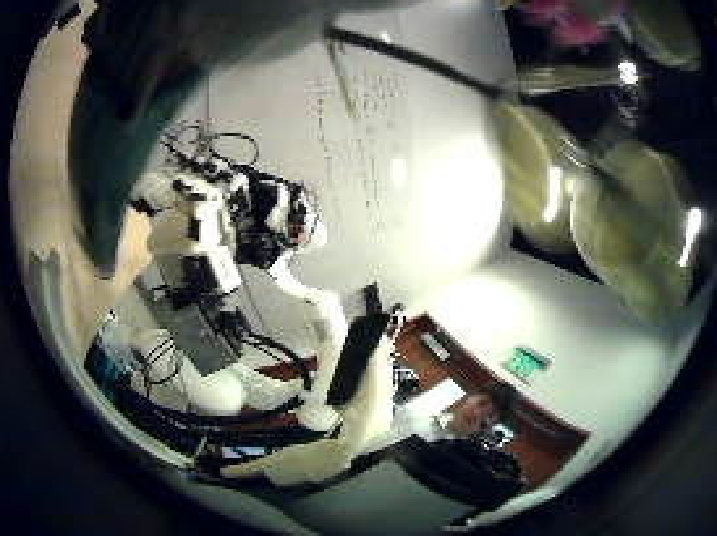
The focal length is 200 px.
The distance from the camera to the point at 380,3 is 0.46 m.
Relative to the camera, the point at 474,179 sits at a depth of 1.37 m.
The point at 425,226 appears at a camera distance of 1.44 m.
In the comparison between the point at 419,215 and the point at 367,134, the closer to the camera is the point at 367,134.
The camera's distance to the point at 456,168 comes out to 1.27 m.
